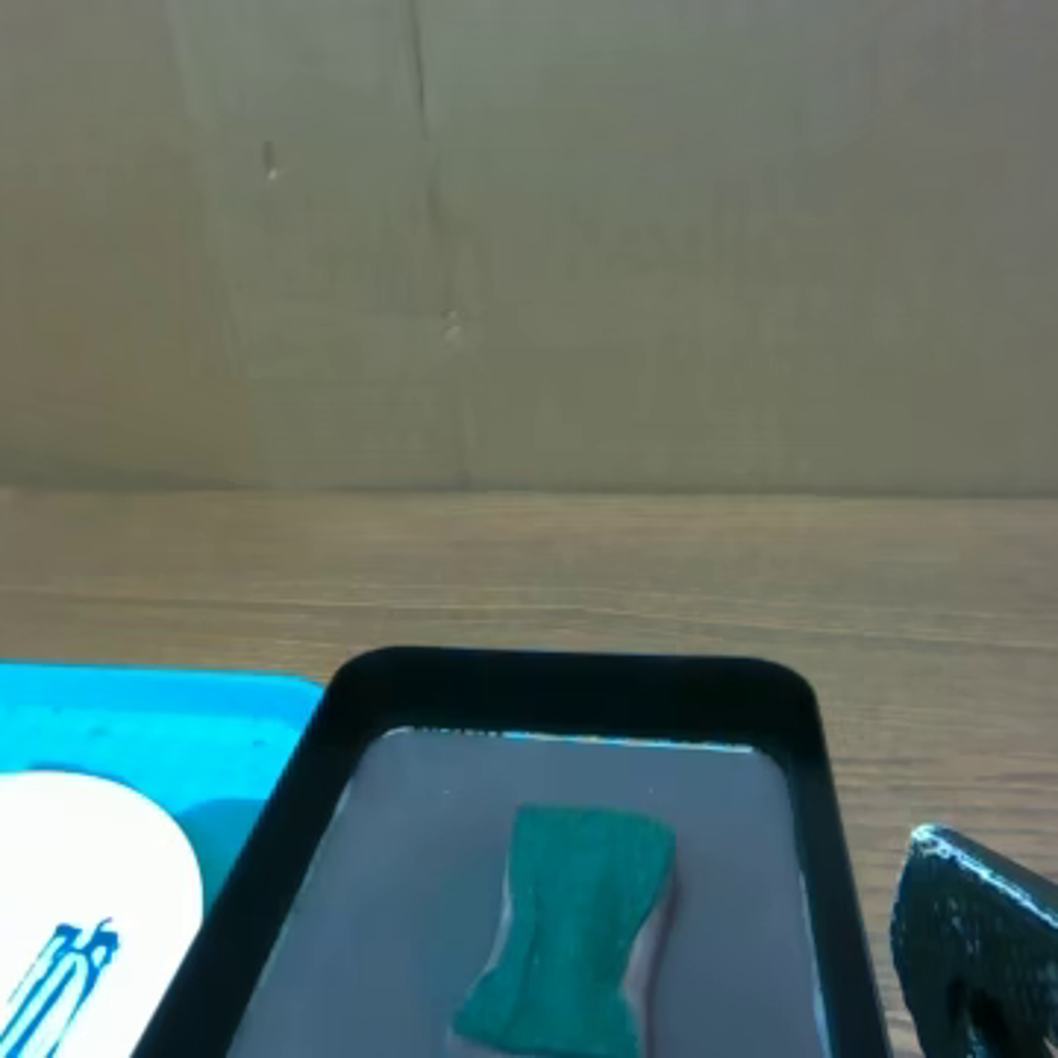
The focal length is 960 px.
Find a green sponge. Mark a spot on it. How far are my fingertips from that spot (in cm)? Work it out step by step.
Where the fingertips would meet: at (430, 875), depth ≈ 9.5 cm
Green sponge: at (562, 988), depth ≈ 26.0 cm
Forward = object depth - fingertip depth = 26.0 - 9.5 = 16.5 cm
Right of the fingertips ≈ 3.6 cm
Down from the fingertips ≈ 9.2 cm
Straight-line distance = √(forward² + right² + down²) = √(16.5² + 3.6² + 9.2²) = 19.2 cm
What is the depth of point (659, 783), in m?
0.36
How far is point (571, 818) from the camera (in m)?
0.31
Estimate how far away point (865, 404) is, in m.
0.56
